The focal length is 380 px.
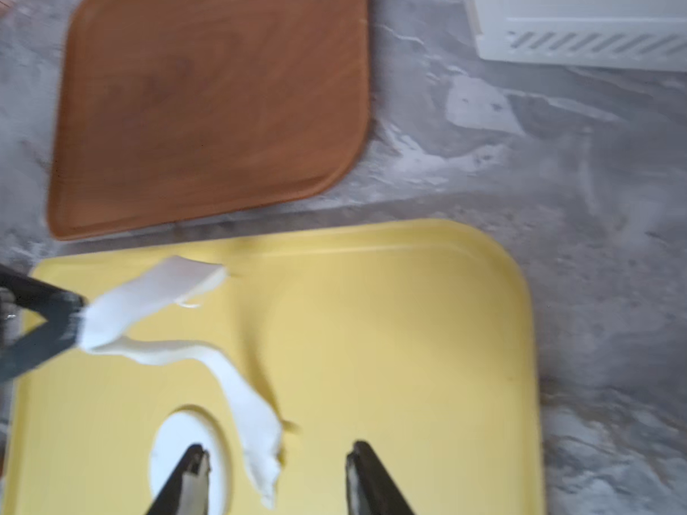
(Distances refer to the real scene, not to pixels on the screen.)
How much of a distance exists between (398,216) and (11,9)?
2.188 feet

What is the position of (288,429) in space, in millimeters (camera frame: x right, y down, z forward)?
(-30, 82, 195)

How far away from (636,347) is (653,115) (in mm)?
77

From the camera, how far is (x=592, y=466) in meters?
0.15

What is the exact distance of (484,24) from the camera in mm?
156

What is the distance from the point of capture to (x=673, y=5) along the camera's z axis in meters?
0.13

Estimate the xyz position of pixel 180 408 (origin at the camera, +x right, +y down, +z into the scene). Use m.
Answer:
(-0.105, 0.090, 0.231)

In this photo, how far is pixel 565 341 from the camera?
0.508ft

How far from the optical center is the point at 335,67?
0.687ft

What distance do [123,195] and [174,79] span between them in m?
0.10

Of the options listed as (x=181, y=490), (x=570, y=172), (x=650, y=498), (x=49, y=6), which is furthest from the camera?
(x=49, y=6)

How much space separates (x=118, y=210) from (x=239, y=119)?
0.14 metres

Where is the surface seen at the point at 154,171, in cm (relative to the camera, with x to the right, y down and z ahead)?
(-14.6, -6.2, 27.2)

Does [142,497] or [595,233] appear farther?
[142,497]

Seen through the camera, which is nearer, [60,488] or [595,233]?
[595,233]

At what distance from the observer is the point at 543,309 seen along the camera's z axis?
160 millimetres

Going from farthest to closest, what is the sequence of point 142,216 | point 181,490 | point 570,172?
point 142,216 > point 570,172 > point 181,490

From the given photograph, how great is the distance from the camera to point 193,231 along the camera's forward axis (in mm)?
248

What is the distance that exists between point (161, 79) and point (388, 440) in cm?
28.6

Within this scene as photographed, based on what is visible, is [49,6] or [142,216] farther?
[49,6]

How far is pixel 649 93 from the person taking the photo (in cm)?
15.6

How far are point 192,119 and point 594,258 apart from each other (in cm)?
24.2

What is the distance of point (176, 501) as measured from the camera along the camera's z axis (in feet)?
0.22
